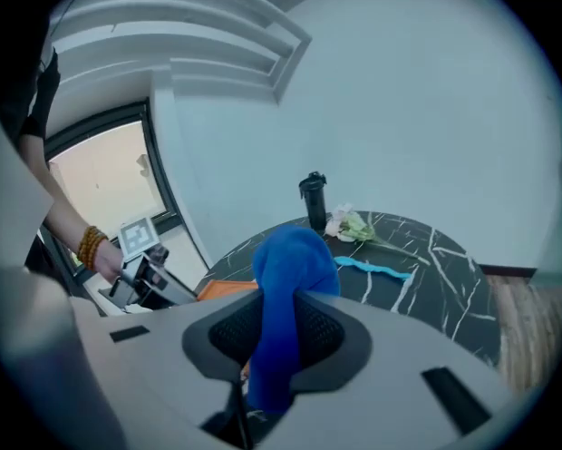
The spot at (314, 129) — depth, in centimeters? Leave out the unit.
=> 94.9
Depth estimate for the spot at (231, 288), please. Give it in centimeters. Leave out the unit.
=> 24.9
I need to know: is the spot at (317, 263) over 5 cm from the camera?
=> Yes.
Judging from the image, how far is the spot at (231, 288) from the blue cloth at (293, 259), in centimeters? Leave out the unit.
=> 20.2
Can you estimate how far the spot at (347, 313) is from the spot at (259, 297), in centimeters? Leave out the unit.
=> 6.2
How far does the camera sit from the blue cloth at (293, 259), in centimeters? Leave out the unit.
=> 10.9
